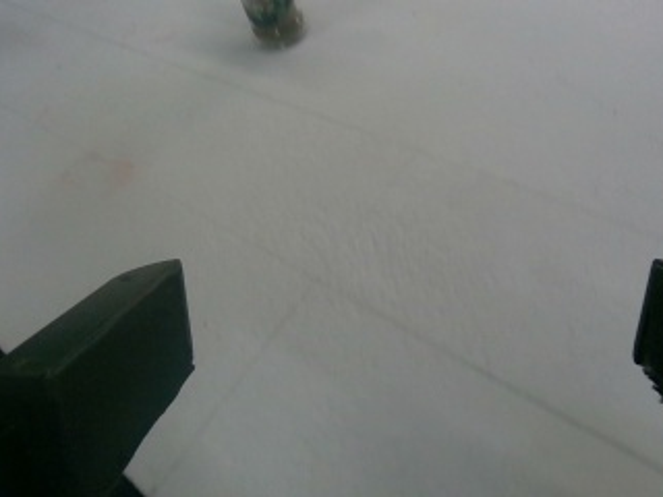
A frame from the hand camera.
Question: Identify the one closer to the camera: the spot at pixel (305,437) or the spot at pixel (208,346).
Answer: The spot at pixel (305,437)

Question: how far away is the spot at pixel (548,251) from the camera in this shot
Measure in centimetres.
Answer: 20cm

Question: Check whether the distance from the camera to the spot at pixel (334,402) is below 37cm.
Answer: Yes

Question: What distance is the spot at pixel (386,344) from the camera at? Measure in centimetres.
Answer: 19cm

